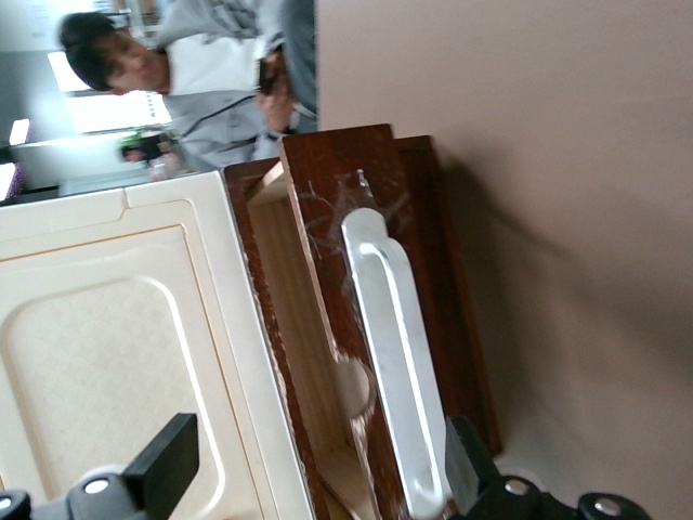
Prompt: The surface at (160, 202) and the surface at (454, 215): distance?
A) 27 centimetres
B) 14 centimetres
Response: A)

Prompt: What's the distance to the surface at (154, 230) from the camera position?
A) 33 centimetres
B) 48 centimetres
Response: A)

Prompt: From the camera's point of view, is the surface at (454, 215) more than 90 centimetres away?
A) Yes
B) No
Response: B)

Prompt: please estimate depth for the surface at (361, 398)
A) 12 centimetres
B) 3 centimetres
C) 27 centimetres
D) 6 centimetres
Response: C)

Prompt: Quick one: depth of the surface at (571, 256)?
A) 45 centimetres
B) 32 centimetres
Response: B)

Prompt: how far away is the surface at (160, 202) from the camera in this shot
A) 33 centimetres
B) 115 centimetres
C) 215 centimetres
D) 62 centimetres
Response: A)

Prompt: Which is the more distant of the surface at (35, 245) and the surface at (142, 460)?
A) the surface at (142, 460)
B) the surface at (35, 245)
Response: B)

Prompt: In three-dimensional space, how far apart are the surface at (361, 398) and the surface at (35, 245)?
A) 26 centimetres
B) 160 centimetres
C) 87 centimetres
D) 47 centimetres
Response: A)

